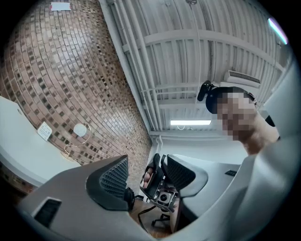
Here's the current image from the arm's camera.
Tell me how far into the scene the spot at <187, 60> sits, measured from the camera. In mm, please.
Its depth is about 1139 mm.

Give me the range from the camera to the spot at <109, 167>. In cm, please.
Looks like 5.2 cm.

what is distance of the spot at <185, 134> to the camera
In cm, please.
Maybe 257.1 cm.

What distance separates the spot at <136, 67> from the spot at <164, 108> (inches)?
~56.6 in

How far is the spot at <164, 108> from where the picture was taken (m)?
Estimated at 2.244 m.

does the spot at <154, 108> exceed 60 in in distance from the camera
Yes.

